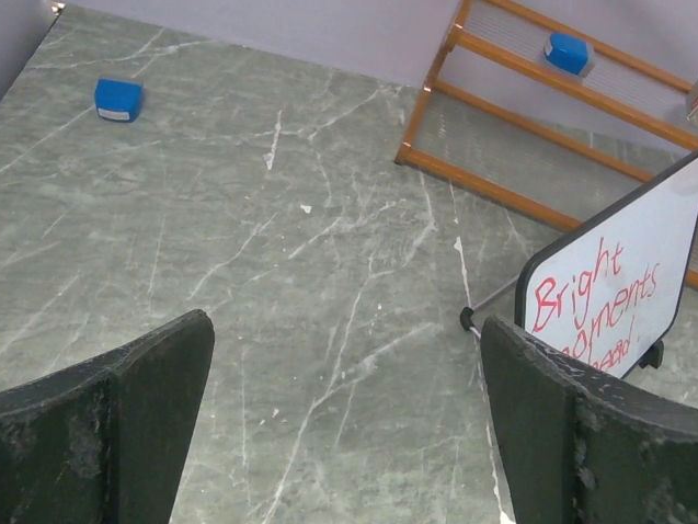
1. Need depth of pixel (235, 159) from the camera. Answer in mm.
529mm.
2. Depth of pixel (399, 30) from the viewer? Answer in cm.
63.1cm.
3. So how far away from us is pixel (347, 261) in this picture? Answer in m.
0.490m.
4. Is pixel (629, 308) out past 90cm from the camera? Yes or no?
No.
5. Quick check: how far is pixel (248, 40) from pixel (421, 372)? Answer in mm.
498mm.
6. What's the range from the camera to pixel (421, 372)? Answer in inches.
17.3in.
